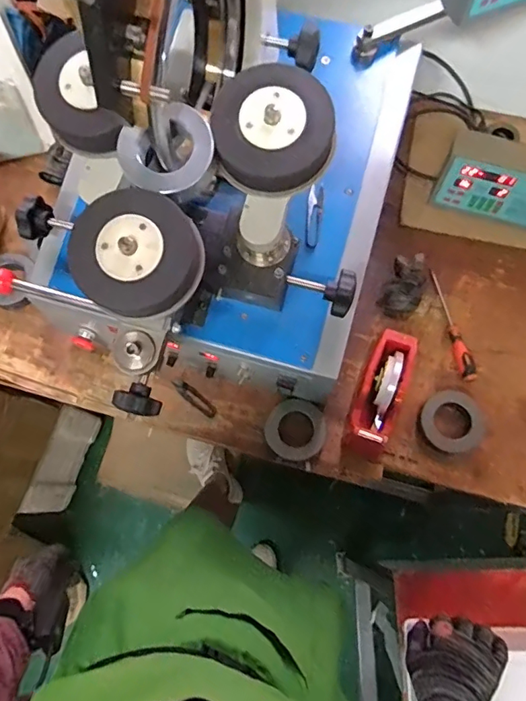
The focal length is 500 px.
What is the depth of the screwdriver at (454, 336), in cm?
90.3
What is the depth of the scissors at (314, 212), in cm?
74.7
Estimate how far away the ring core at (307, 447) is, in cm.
85.6
